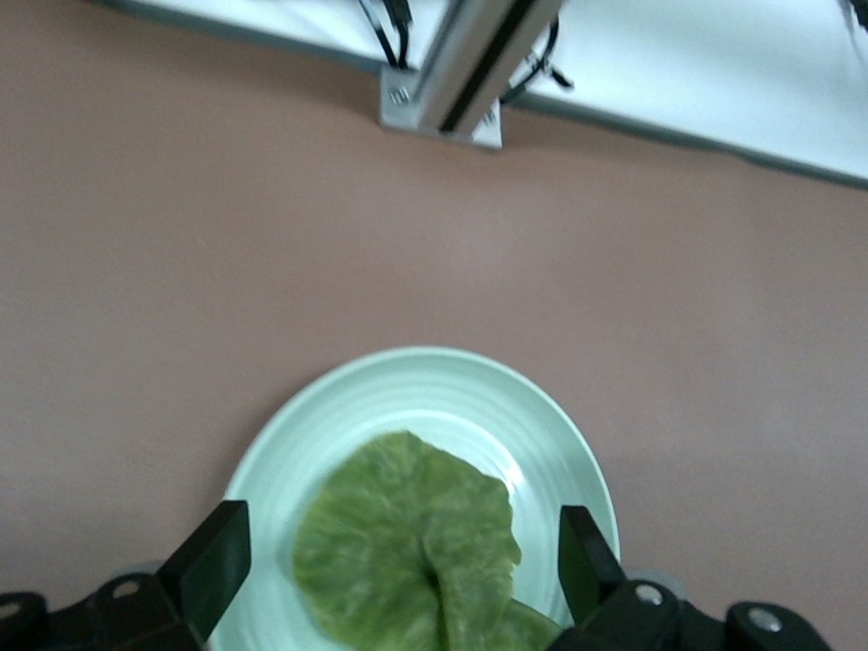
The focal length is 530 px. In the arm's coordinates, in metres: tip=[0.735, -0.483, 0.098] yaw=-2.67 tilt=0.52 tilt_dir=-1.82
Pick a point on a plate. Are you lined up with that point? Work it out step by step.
Plate: pixel (408, 387)
Where the gripper would land: (349, 518)
Gap right in the picture: about 0.029 m
Gap up in the picture: about 0.063 m
Picture right, in the arm's axes = (cos(yaw), sin(yaw)) = (cos(-2.67), sin(-2.67)) = (-0.891, -0.454)
Picture up, in the arm's axes = (-sin(yaw), cos(yaw)) = (0.454, -0.891)
Move = gap right * picture right + gap up * picture up = 0.029 * (-0.891, -0.454) + 0.063 * (0.454, -0.891) = (0.003, -0.069) m
New position = tip + move = (0.735, -0.483) + (0.003, -0.069) = (0.738, -0.552) m
Length of the move = sqrt(0.003^2 + (-0.069)^2) = 0.069 m
Lined up (within 0.02 m)? 0.069 >= 0.02, so no
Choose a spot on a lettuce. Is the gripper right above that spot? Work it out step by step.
Lettuce: pixel (408, 544)
Where the gripper would land: (349, 518)
Gap right in the picture: about 0.028 m
Gap up in the picture: about -0.013 m
Picture right, in the arm's axes = (cos(yaw), sin(yaw)) = (cos(-2.67), sin(-2.67)) = (-0.891, -0.454)
Picture up, in the arm's axes = (-sin(yaw), cos(yaw)) = (0.454, -0.891)
Move = gap right * picture right + gap up * picture up = 0.028 * (-0.891, -0.454) + (-0.013) * (0.454, -0.891) = (-0.031, -0.001) m
New position = tip + move = (0.735, -0.483) + (-0.031, -0.001) = (0.704, -0.484) m
Length of the move = sqrt((-0.031)^2 + (-0.001)^2) = 0.031 m
Lined up (within 0.02 m)? 0.031 >= 0.02, so no
